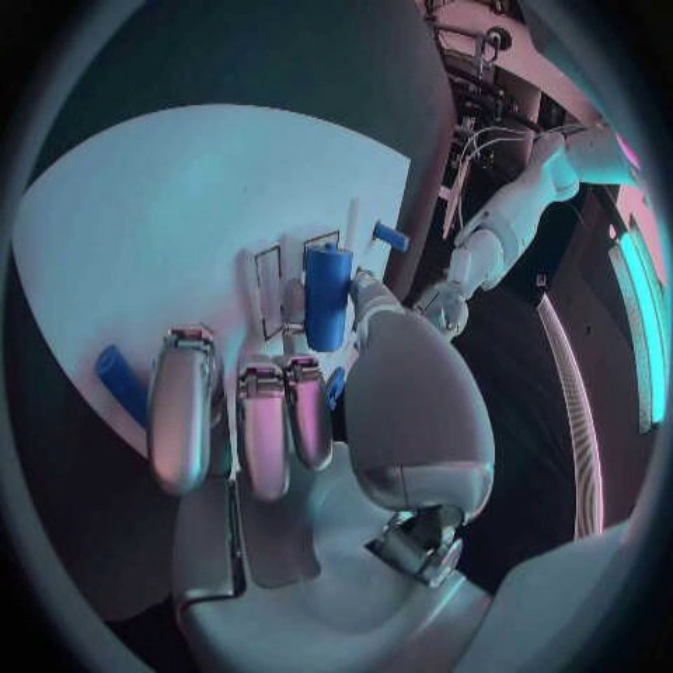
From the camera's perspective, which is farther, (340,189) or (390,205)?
(390,205)

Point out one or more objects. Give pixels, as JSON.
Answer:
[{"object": "board", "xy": [154, 239]}, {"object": "cylinder", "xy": [324, 295]}]

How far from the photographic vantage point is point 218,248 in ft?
0.297

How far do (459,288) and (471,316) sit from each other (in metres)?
1.381

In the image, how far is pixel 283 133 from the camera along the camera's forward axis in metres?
0.088

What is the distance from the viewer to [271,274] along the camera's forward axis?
12.3 centimetres

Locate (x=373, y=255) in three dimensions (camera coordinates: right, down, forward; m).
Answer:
(0.060, -0.093, 0.264)

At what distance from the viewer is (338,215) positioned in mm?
165

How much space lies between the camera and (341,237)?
0.183 meters

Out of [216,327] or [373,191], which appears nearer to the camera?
[216,327]

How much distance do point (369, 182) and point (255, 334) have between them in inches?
6.81

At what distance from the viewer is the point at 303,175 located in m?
0.115

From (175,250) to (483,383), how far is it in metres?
1.421

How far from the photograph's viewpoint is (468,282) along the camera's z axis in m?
0.290

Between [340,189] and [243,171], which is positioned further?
[340,189]

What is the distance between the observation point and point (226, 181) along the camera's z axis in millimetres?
78

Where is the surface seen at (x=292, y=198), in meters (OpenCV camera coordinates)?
(-0.028, -0.077, 0.117)

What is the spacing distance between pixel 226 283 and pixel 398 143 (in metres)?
0.253
